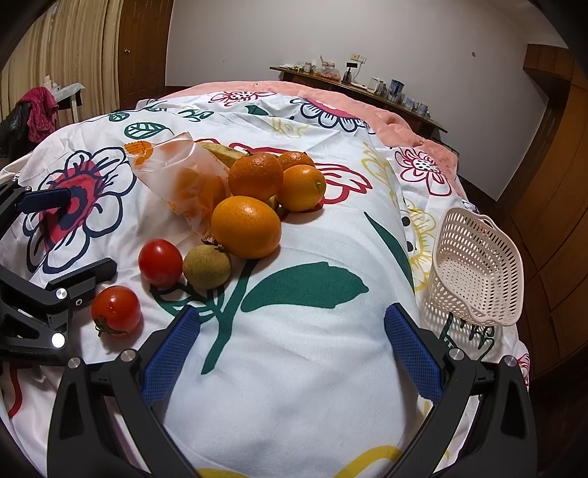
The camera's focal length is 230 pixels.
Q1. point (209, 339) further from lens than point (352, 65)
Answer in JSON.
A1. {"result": false}

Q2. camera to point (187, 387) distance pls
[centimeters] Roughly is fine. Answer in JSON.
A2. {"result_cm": 7}

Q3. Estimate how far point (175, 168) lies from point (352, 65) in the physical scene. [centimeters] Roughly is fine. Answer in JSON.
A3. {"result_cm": 270}

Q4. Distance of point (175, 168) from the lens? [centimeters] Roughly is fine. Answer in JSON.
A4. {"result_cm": 13}

